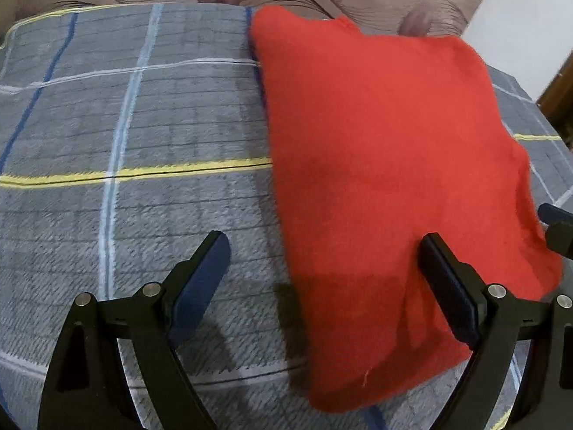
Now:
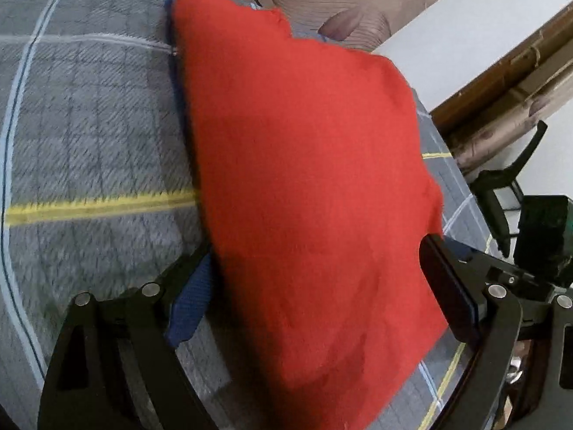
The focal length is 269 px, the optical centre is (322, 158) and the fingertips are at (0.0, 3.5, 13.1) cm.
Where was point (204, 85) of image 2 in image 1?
[279, 83]
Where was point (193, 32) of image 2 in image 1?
[266, 46]
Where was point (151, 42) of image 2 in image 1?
[238, 60]
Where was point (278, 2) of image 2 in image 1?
[348, 13]
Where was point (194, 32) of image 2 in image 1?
[267, 46]
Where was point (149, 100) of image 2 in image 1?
[238, 99]
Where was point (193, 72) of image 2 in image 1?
[269, 75]
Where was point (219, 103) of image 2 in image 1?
[293, 95]
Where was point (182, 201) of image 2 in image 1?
[262, 164]
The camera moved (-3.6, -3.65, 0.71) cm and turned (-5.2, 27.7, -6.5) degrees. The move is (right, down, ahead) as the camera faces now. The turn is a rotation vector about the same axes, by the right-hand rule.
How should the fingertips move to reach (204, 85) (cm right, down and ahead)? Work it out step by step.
Same point in image 1: (279, 83)
Lens distortion: too large to triangulate
Depth by eye: about 11.5 cm
Right of the camera: about -5.6 cm
Down from the camera: about -3.5 cm
From the fingertips = (right, down, depth) - fingertips = (-5.6, -3.5, 11.5) - (0.0, 3.5, 13.1) = (-5.6, -7.0, -1.6) cm
Between the fingers? no
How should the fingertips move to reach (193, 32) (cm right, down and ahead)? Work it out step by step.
Same point in image 1: (266, 46)
Lens distortion: too large to triangulate
Depth by eye: about 12.9 cm
Right of the camera: about -7.4 cm
Down from the camera: about -7.3 cm
From the fingertips = (right, down, depth) - fingertips = (-7.4, -7.3, 12.9) - (0.0, 3.5, 13.1) = (-7.4, -10.8, -0.2) cm
Between the fingers? no
